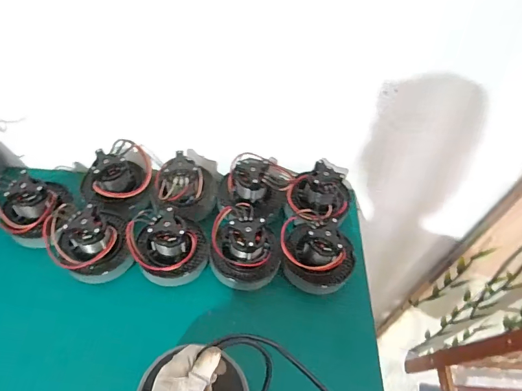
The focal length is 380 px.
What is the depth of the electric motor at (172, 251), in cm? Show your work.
Edge pixels: (127, 245), (207, 245)
True size ≈ 13.8 cm
Apparent size = 207 - 127 = 80 px
Depth = focal length × true size / apparent size = 380 × 13.8 / 80 = 65.5 cm
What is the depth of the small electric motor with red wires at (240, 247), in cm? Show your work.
Edge pixels: (244, 203), (244, 290)
True size ≈ 15.2 cm
Apparent size = 290 - 203 = 87 px
Depth = focal length × true size / apparent size = 380 × 15.2 / 87 = 66.4 cm
